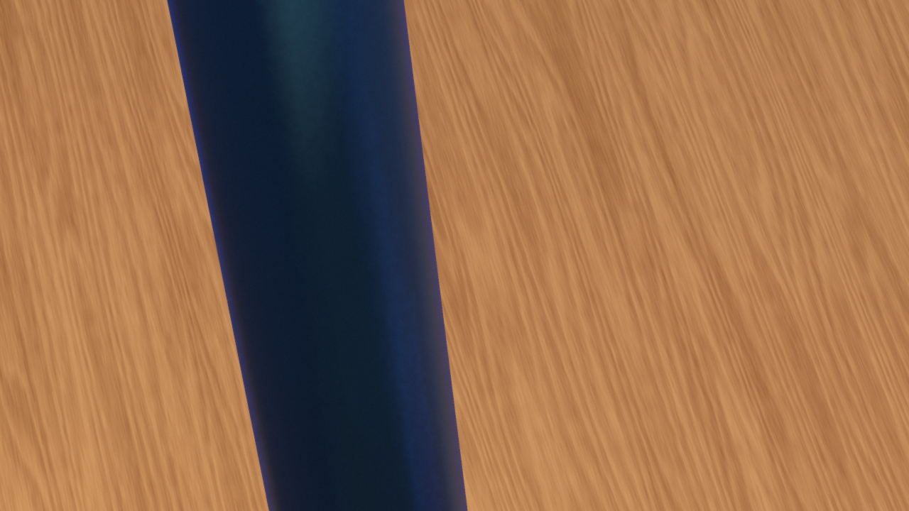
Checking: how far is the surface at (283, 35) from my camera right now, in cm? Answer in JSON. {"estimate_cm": 65.7}
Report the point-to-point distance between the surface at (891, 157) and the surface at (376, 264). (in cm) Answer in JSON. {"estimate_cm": 59.4}
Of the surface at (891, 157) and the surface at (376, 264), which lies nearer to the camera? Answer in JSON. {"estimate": "surface at (376, 264)"}
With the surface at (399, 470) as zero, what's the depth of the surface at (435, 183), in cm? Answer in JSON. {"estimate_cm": 53.0}
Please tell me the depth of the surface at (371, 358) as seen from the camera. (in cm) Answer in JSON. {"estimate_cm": 73.6}
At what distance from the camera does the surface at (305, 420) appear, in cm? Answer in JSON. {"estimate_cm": 75.1}
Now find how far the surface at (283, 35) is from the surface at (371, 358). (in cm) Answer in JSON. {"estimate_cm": 10.4}
